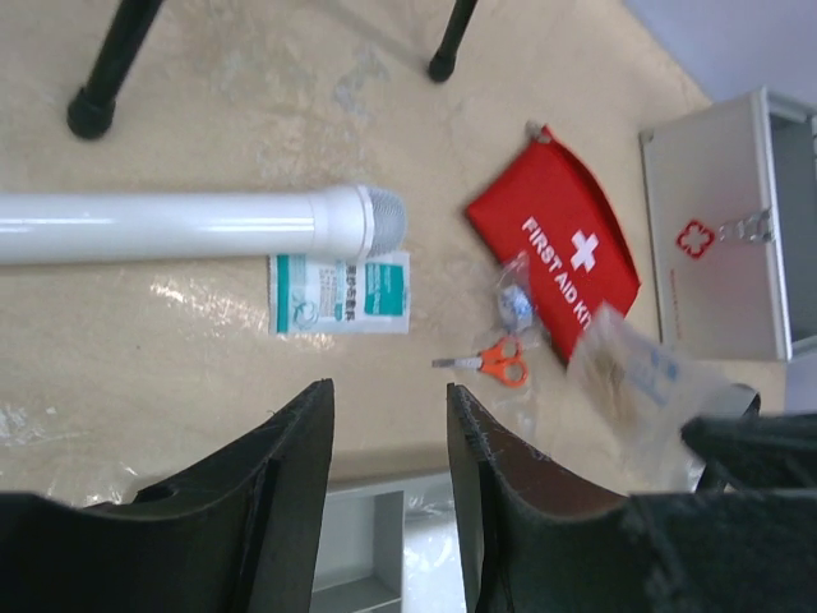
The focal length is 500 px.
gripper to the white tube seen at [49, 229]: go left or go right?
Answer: Left.
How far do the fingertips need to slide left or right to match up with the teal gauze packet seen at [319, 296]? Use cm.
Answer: 5.2 centimetres left.
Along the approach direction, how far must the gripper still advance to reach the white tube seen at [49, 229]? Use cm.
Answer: ~9.1 centimetres.
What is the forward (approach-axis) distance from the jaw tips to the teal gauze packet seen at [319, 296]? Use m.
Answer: ~0.136 metres.
